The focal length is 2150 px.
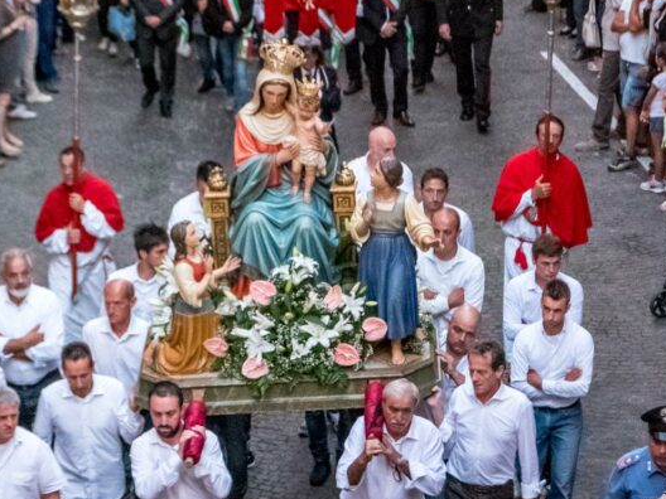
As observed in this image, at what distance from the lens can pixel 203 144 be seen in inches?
788

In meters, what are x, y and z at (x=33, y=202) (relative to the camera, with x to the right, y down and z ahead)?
(-2.59, -0.41, 18.60)

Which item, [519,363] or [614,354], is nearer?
[519,363]

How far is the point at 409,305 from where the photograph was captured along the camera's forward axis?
41.1 ft

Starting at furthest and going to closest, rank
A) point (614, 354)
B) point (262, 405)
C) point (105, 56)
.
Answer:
point (105, 56), point (614, 354), point (262, 405)

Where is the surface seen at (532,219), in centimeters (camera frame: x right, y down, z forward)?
(136, -20, 1466)

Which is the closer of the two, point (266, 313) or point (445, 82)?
point (266, 313)

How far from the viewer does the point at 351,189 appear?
12895 millimetres

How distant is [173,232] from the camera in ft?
41.3

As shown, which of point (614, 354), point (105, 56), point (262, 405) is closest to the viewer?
point (262, 405)

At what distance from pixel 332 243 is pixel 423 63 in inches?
333

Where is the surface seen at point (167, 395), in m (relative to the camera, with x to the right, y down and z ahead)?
(-0.83, 0.73, 10.82)

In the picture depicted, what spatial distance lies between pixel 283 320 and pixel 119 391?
1.16 m

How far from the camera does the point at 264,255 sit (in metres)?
12.7

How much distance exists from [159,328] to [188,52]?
1059 centimetres

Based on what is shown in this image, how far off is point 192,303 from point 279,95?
161cm

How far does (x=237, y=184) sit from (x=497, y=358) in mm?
2363

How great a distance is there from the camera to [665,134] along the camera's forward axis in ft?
59.3

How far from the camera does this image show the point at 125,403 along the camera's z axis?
462 inches

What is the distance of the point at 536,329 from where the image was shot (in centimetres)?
1243

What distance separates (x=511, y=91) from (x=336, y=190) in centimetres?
862

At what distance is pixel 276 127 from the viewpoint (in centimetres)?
1316
